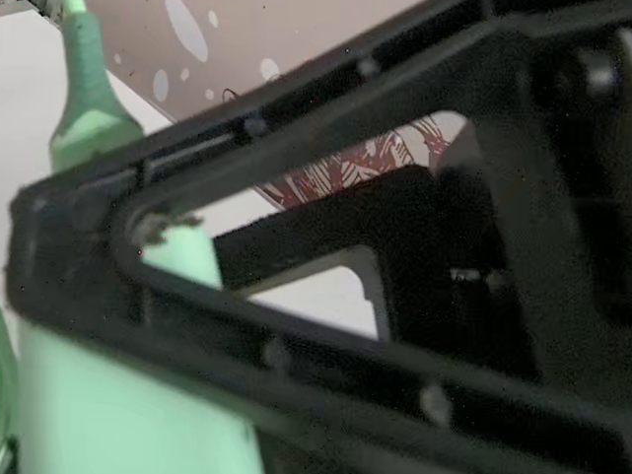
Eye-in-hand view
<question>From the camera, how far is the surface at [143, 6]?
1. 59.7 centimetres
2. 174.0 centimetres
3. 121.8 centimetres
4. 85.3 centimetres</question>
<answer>1</answer>
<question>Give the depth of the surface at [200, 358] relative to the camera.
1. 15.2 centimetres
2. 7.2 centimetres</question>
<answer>2</answer>
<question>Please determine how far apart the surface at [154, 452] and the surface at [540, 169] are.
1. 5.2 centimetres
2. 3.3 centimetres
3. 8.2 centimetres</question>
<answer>1</answer>
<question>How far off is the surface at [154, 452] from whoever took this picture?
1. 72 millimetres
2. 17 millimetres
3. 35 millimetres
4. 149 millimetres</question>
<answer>1</answer>
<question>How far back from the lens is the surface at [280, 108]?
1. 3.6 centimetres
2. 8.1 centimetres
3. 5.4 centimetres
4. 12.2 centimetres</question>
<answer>2</answer>
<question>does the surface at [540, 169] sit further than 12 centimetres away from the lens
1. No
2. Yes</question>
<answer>1</answer>
